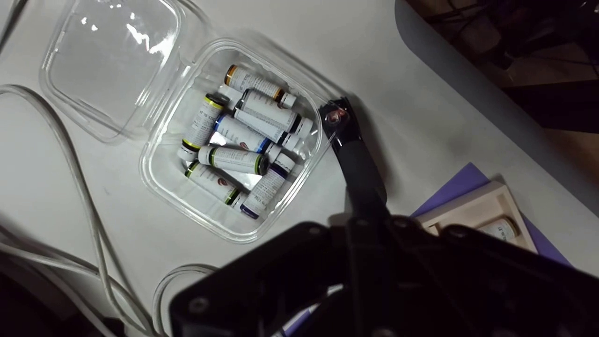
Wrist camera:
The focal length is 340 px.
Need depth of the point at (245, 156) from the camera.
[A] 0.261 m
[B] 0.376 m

[B] 0.376 m

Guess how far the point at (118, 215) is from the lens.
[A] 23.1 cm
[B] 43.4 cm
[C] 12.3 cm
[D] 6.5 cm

[B] 43.4 cm

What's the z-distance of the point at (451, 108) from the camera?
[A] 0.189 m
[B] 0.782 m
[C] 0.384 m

[C] 0.384 m

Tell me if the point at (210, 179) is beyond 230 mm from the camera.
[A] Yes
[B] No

[A] Yes

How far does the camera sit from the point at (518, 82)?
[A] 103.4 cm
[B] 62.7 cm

[A] 103.4 cm

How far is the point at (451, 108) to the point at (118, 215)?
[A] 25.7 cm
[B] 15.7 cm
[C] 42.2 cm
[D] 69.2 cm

[C] 42.2 cm

